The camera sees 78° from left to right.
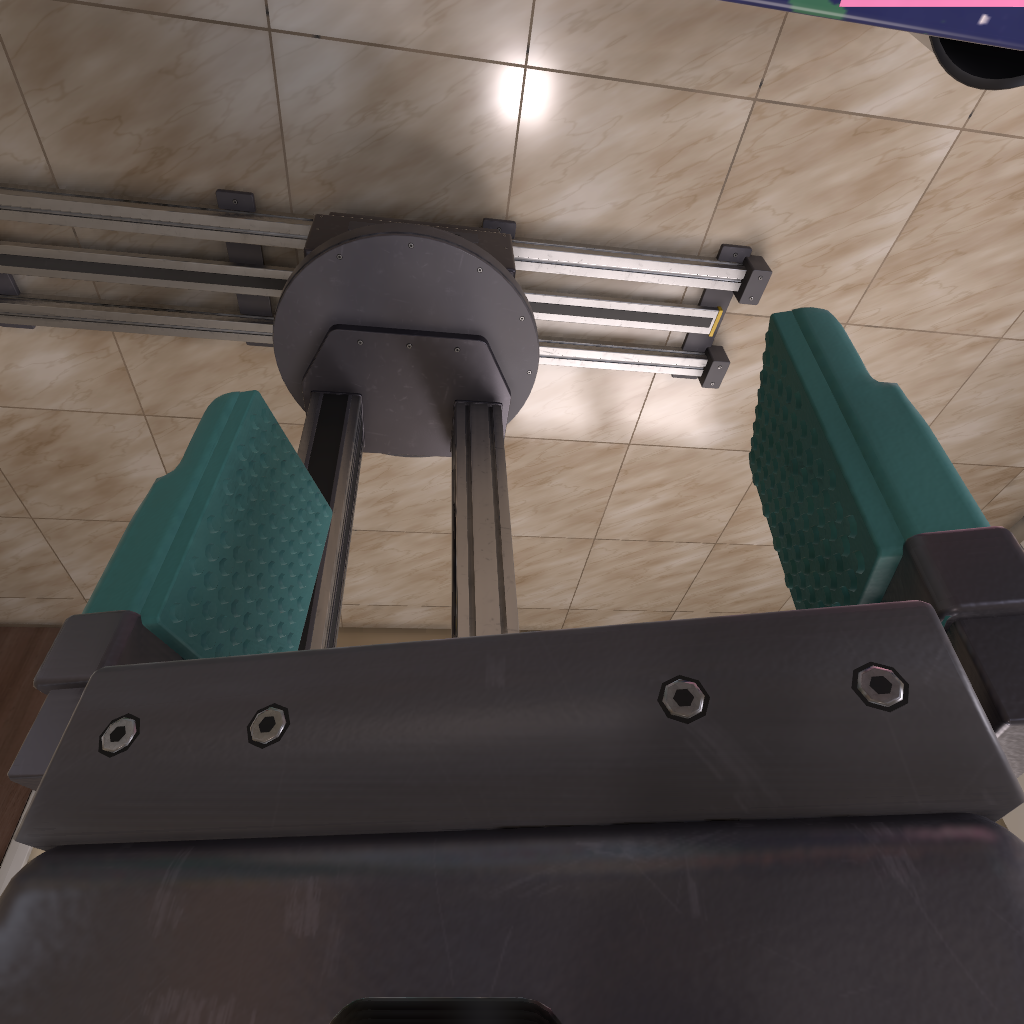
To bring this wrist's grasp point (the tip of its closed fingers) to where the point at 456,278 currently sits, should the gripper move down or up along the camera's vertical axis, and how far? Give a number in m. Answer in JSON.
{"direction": "up", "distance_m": 0.332}

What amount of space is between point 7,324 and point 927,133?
1682 mm

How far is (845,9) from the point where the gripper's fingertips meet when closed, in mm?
325

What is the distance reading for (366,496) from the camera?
5.362 feet

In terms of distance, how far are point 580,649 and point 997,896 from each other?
3.7 centimetres

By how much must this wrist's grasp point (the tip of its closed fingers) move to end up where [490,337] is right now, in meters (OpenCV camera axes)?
(-0.036, -0.266, 0.897)

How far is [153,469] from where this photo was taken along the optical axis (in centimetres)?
151.8

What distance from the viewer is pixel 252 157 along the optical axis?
1.024 m

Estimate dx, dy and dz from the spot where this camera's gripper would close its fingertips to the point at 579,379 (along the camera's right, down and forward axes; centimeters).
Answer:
(14.8, -27.5, 126.7)

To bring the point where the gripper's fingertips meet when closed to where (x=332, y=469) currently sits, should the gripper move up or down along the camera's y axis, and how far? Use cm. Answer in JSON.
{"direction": "up", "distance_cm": 4.7}

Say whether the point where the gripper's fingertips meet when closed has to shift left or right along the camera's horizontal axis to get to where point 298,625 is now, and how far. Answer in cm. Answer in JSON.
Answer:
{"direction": "left", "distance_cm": 4.4}

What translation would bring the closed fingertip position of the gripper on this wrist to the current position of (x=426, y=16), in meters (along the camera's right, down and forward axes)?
(-0.123, -0.688, 0.771)

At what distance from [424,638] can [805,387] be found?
208.8cm

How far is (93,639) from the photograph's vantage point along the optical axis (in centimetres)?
8.7

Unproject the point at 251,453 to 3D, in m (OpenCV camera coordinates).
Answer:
(-0.049, -0.011, 0.118)

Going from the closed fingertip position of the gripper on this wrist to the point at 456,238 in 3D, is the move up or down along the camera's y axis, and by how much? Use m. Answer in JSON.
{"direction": "up", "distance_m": 0.382}

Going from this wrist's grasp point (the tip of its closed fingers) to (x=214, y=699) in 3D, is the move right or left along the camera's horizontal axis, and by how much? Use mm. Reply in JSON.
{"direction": "left", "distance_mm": 34}

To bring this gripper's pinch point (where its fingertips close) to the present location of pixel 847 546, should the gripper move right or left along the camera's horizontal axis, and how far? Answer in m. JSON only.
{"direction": "right", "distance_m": 0.044}

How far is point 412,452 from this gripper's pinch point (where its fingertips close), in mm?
1074

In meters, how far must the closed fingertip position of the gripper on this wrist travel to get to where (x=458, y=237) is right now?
0.891
